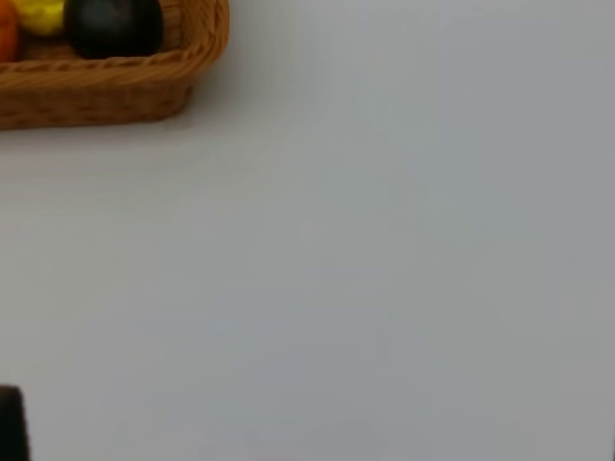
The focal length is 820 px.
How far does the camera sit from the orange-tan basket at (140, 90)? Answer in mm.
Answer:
The orange-tan basket at (140, 90) is at a depth of 494 mm.
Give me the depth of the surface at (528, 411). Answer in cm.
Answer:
The camera sees the surface at (528, 411) at a depth of 39.6 cm.
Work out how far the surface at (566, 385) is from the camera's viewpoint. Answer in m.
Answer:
Looking through the camera, the surface at (566, 385) is about 0.406 m away.
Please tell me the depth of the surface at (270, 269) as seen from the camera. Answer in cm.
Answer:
From the viewpoint of this photo, the surface at (270, 269) is 45.3 cm away.
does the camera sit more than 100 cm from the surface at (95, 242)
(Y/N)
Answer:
N
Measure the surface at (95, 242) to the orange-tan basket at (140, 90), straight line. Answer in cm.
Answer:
The straight-line distance between the surface at (95, 242) and the orange-tan basket at (140, 90) is 9.8 cm.
